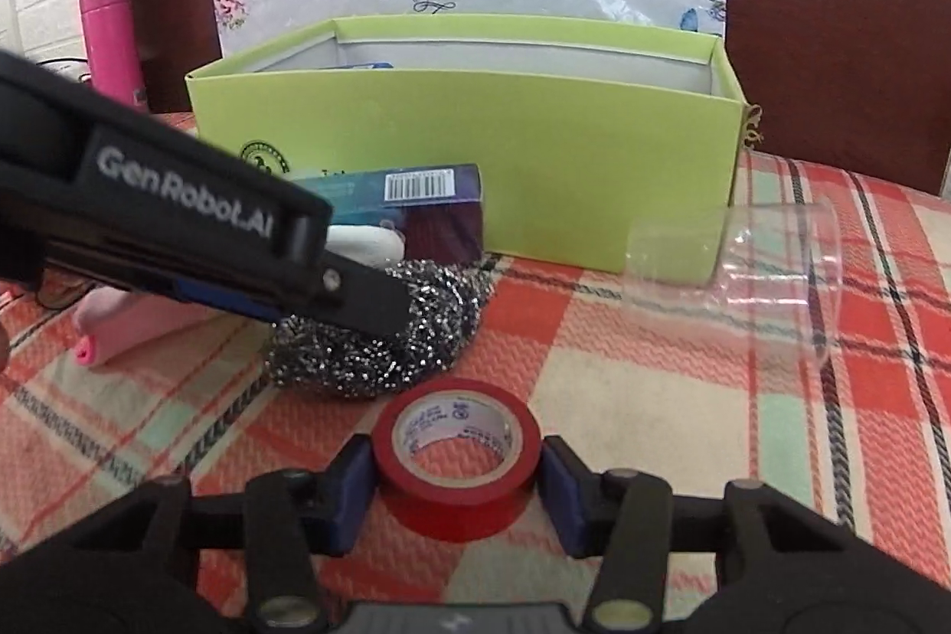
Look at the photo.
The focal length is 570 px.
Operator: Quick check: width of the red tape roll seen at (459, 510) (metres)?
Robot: ~0.038 m.
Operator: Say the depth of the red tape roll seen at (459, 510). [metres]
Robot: ~0.125 m.
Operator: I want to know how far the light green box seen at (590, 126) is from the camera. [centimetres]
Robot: ~21.1 cm.
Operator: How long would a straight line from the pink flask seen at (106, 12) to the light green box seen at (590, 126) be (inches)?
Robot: ~22.6 in.
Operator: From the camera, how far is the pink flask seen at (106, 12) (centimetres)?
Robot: ~47.8 cm.
